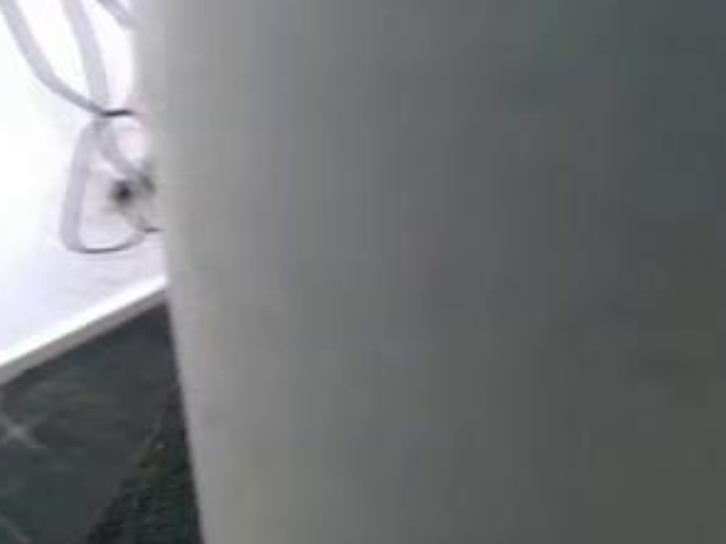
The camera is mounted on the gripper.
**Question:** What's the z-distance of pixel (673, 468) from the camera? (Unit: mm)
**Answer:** 50 mm

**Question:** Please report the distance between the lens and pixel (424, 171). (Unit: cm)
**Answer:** 4.7 cm

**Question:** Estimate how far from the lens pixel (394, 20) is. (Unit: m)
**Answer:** 0.045 m

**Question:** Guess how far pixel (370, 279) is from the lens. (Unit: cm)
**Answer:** 5.0 cm

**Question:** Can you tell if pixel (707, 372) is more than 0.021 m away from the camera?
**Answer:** Yep

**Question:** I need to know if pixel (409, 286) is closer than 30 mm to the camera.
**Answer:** Nope

